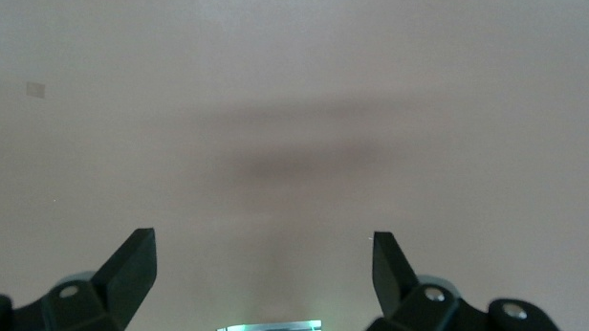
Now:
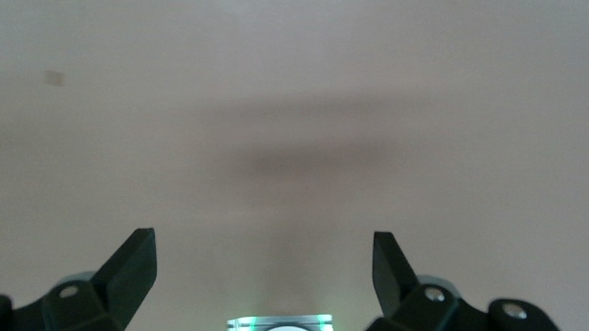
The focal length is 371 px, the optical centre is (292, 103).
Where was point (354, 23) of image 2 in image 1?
[334, 28]
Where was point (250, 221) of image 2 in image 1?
[238, 228]
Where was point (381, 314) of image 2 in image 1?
on the gripper
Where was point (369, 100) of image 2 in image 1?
[352, 104]
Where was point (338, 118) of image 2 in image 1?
[321, 122]
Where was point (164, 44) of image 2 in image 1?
[146, 53]
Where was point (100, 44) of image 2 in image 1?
[82, 55]
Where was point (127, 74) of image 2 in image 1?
[110, 84]
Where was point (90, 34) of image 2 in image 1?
[71, 45]
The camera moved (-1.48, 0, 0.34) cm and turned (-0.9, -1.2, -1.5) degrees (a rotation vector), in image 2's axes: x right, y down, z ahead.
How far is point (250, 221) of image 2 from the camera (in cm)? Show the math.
In image 1: (238, 228)
Lens distortion: small
Corrected for the turn = (238, 228) rotated by (0.9, 1.2, 1.5) degrees = (243, 220)
Disparity in x = 243 − 250 = -7 px, too small to triangulate
Estimated depth ≈ 65.6 cm
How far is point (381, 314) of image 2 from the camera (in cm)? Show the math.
In image 1: it moves with the camera, so can't triangulate
Estimated depth ≈ 69.4 cm
